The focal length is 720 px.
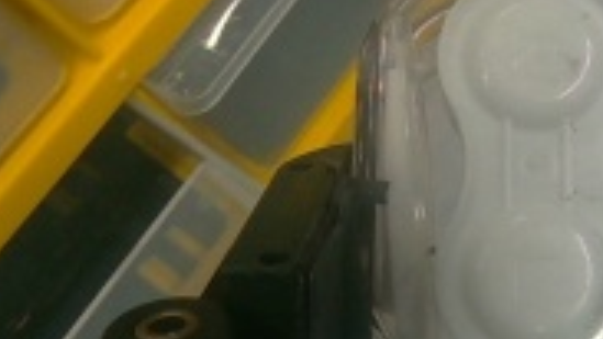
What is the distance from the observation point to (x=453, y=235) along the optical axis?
0.08m

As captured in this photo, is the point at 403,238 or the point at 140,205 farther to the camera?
the point at 140,205

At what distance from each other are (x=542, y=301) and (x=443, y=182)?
1.8cm

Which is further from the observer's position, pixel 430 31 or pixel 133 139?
pixel 133 139

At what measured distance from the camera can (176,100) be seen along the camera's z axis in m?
0.19

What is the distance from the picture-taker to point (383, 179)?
8.7 centimetres

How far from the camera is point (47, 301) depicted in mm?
275

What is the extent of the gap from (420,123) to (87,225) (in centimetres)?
20.9

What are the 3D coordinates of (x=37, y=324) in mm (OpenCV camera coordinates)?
(-92, 55, 275)

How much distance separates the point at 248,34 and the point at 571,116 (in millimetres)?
125

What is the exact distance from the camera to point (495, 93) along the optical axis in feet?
0.26

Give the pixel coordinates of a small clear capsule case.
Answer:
(505,172)

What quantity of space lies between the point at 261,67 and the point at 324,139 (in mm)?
42

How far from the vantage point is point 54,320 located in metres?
0.28

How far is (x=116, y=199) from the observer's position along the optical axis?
0.27m

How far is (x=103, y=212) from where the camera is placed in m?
0.27

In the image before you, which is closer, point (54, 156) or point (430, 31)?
point (430, 31)

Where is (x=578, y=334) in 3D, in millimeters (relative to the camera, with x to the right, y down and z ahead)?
(31, 19, 76)
